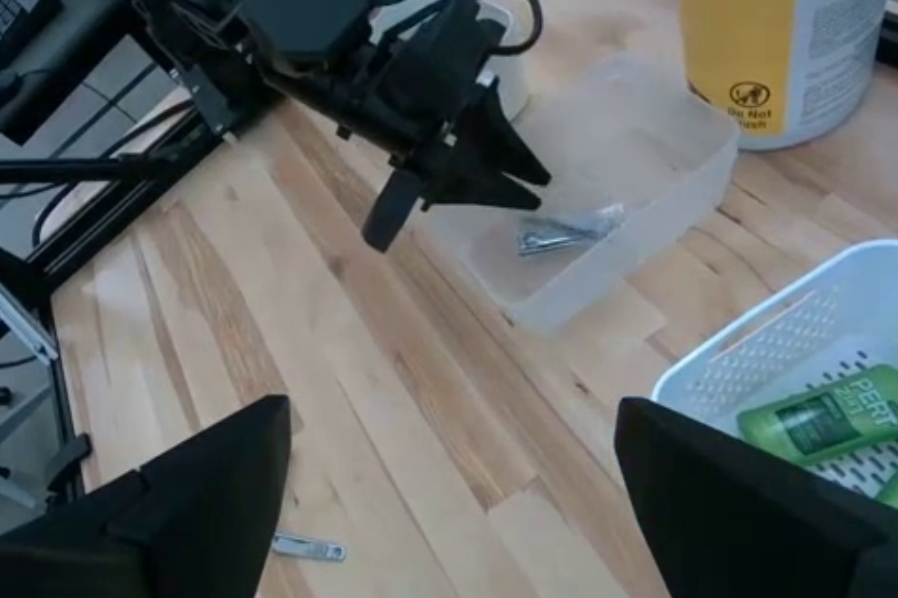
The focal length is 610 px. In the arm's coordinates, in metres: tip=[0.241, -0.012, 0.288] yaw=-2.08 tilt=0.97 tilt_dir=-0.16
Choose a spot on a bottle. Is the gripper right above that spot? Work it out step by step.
Bottle: pixel (876, 406)
Going straight down, the gripper lands at: (652, 592)
Gap right in the image: about 0.127 m
Gap up in the image: about 0.077 m
Image right, in the arm's axes = (cos(yaw), sin(yaw)) = (cos(-2.08), sin(-2.08)) = (-0.487, -0.873)
Image up, in the arm's axes = (-sin(yaw), cos(yaw)) = (0.873, -0.487)
Move = gap right * image right + gap up * image up = 0.127 * (-0.487, -0.873) + 0.077 * (0.873, -0.487) = (0.005, -0.148) m
Target = tip + move = (0.241, -0.012) + (0.005, -0.148) = (0.246, -0.160) m
Distance to move = sqrt(0.005^2 + (-0.148)^2) = 0.148 m
Lined up (within 0.02 m)? 0.148 >= 0.02, so no
